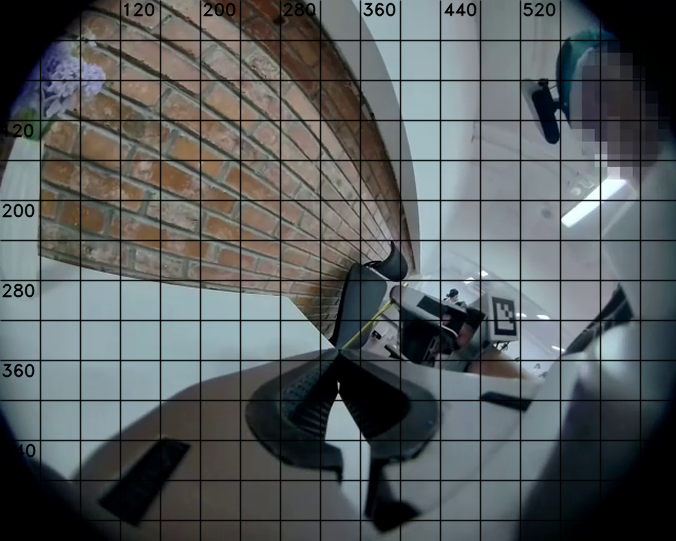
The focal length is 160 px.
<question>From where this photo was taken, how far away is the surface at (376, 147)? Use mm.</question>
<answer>529</answer>
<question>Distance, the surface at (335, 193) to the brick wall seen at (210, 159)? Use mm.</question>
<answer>385</answer>
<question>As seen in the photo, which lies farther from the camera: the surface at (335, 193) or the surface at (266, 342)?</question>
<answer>surface at (335, 193)</answer>
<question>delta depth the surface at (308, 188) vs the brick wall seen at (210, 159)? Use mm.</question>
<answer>212</answer>
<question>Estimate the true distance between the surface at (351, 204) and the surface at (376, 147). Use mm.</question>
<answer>254</answer>
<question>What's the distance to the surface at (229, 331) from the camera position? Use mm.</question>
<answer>297</answer>
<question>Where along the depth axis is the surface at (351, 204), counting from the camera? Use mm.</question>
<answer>615</answer>
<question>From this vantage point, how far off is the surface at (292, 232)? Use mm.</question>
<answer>483</answer>
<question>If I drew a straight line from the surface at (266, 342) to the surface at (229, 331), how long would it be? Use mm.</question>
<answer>89</answer>
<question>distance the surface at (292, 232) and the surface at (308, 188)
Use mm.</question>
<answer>145</answer>
